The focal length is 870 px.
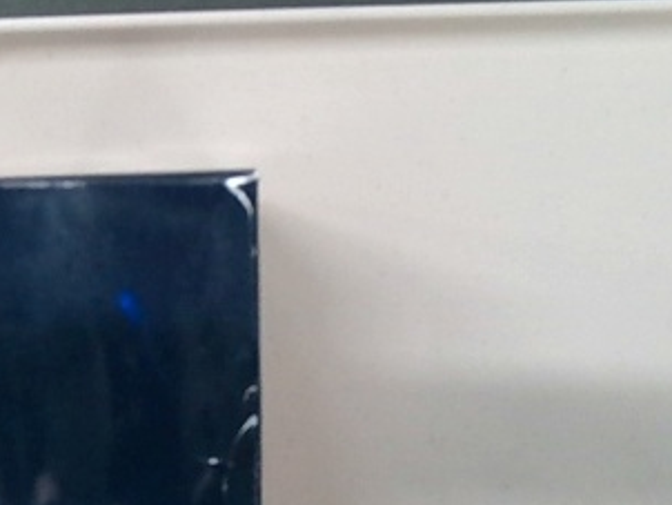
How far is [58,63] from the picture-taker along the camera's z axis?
0.218 meters

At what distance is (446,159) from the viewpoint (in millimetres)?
235

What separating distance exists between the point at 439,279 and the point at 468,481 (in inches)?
2.22

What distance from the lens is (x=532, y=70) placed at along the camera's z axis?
0.237 meters

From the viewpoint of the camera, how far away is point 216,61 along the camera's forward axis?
0.225m

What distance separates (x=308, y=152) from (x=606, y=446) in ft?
0.373

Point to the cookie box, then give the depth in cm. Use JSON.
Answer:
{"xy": [116, 412], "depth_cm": 14.1}

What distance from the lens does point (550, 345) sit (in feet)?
0.791

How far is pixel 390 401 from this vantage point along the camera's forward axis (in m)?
0.236

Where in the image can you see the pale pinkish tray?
(595, 323)

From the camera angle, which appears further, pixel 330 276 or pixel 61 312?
pixel 330 276

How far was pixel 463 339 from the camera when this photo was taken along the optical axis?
0.780 feet

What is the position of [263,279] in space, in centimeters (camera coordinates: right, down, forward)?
(-2.0, 0.7, 22.9)

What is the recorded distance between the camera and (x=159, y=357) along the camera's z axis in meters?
0.140

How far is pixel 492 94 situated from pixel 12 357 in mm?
147

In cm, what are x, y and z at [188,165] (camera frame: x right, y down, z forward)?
(-3.9, -2.3, 22.4)

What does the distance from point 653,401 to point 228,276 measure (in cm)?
15.2
